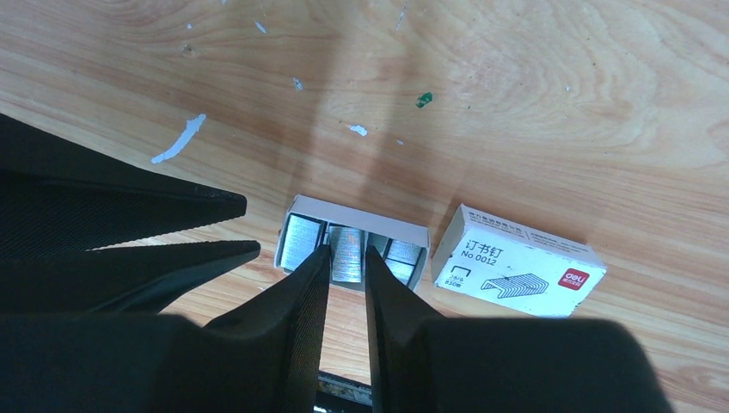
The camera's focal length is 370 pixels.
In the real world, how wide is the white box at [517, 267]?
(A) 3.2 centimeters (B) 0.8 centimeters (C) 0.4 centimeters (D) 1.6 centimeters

(A)

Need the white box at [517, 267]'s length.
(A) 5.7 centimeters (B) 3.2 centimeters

(A)

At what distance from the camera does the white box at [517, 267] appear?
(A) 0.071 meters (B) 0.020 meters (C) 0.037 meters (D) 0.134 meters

(D)

